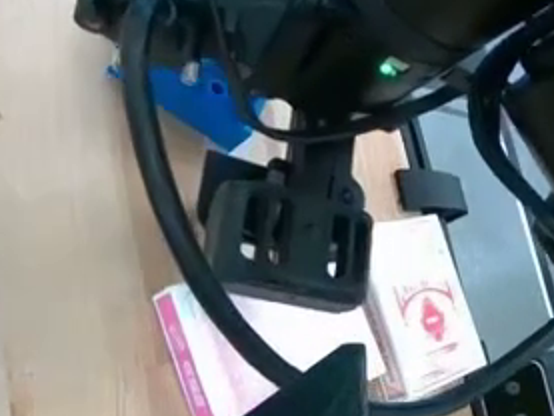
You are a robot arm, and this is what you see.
(1) Estimate the distance from the camera to the spot at pixel (551, 241).
A) 95 mm
B) 50 mm
C) 179 mm
D) 26 mm
Solution: C
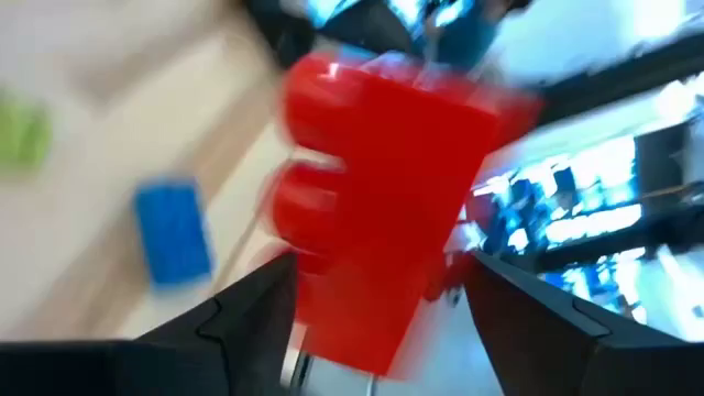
(2) Estimate the distance from the camera to the spot at pixel (580, 189).
A) 2903 mm
B) 1448 mm
C) 2051 mm
D) 4110 mm
Solution: D
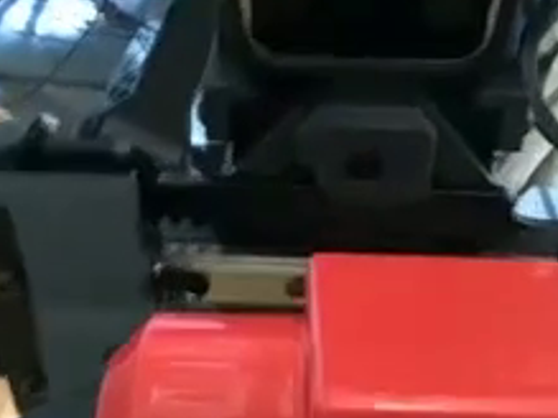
(3) Estimate the distance from the camera to the spot at pixel (416, 11).
A) 67 mm
B) 141 mm
Solution: B
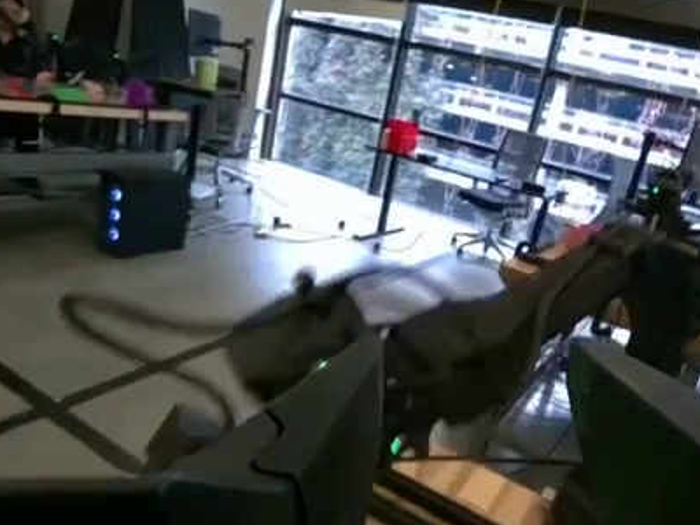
(4) Estimate the distance from the camera to the spot at pixel (466, 70).
A) 2251 mm
B) 1054 mm
C) 494 mm
D) 4804 mm
Solution: D
